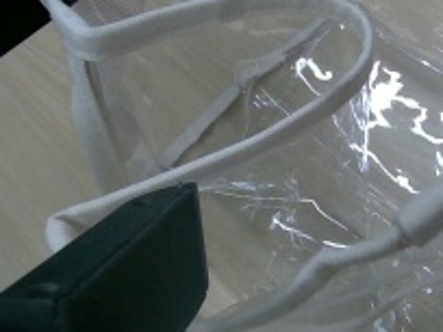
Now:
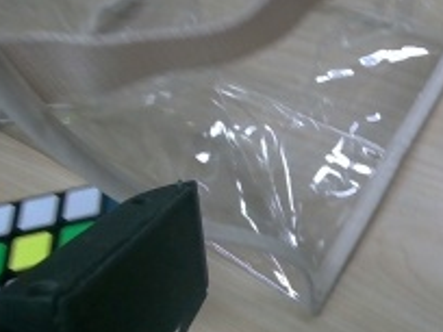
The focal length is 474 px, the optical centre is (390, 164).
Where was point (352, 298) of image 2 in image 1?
out of view
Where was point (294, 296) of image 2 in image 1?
out of view
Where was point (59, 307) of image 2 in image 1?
on the gripper
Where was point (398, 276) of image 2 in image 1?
out of view
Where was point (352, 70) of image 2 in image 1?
out of view
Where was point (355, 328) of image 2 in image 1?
out of view
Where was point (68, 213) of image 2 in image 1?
out of view
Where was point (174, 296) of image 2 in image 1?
on the gripper
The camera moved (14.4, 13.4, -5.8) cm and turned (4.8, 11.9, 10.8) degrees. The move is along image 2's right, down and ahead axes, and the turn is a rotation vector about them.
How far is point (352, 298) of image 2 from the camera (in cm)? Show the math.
Same point in image 1: out of view, so can't triangulate
Depth ≈ 23.7 cm
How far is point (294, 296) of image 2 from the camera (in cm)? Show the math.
Same point in image 1: out of view, so can't triangulate
Depth ≈ 23.8 cm
